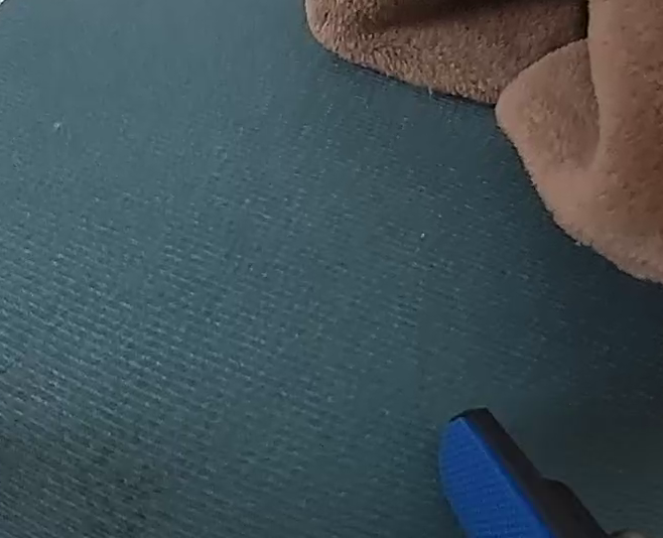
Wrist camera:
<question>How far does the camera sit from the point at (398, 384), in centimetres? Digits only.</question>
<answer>13.0</answer>
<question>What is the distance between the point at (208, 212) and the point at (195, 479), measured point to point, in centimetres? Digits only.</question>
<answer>6.1</answer>
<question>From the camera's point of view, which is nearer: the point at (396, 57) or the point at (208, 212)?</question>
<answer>point at (208, 212)</answer>
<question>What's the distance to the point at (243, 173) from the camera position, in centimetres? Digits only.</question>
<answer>14.8</answer>
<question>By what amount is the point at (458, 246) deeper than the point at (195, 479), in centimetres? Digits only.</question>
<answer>4.2</answer>
